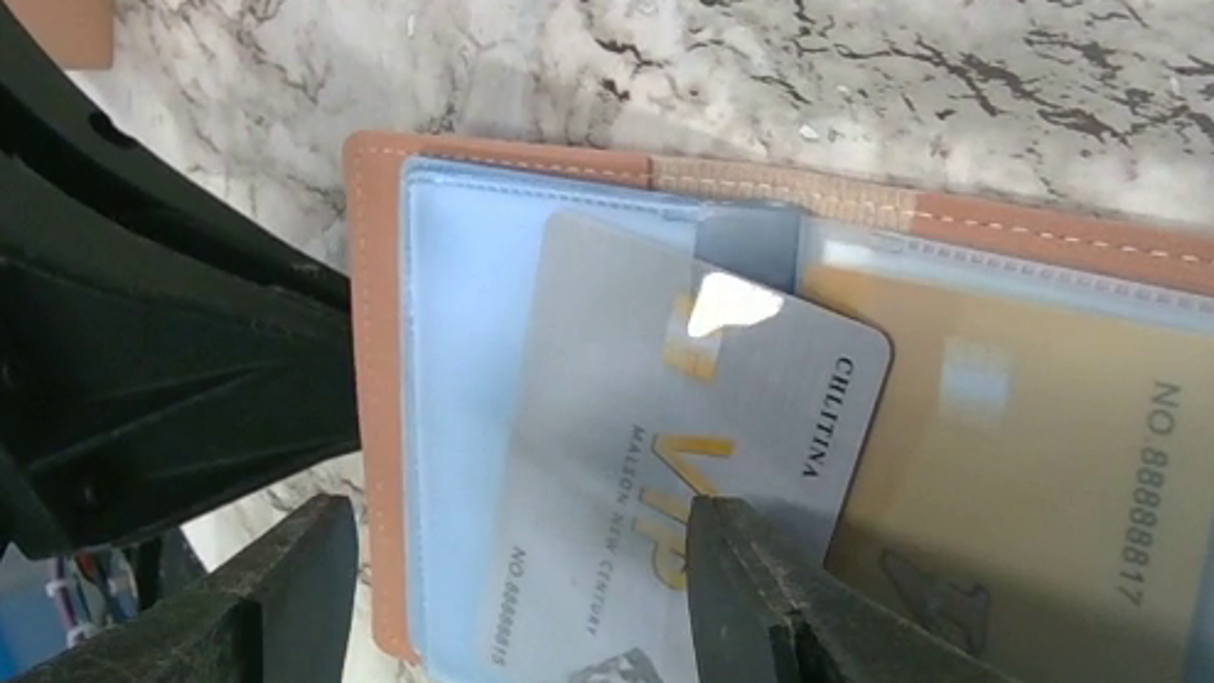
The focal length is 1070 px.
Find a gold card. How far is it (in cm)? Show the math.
Pixel: (1030, 499)
Endpoints: (858, 466), (1210, 537)
Apparent span = √((1210 − 858)² + (537 − 466)²) = 359 px
Physical span ≈ 3.9 cm
Distance from the camera = focal length × physical span ÷ apparent span = 1070 × 3.9 ÷ 359 = 11.6 cm
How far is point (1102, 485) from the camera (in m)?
0.11
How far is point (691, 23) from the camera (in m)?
0.16
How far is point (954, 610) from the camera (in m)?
0.13
